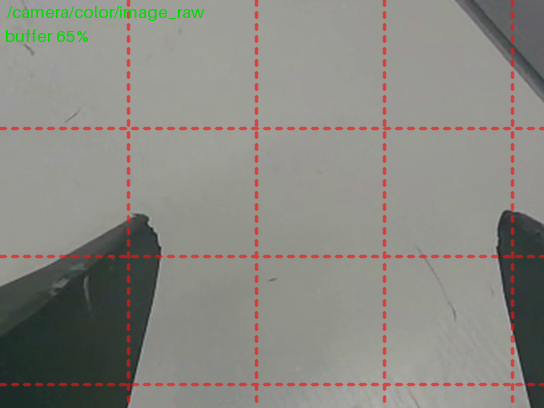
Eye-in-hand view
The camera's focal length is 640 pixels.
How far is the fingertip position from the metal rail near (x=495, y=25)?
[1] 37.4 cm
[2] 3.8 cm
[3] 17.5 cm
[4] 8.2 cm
[1] 37.4 cm
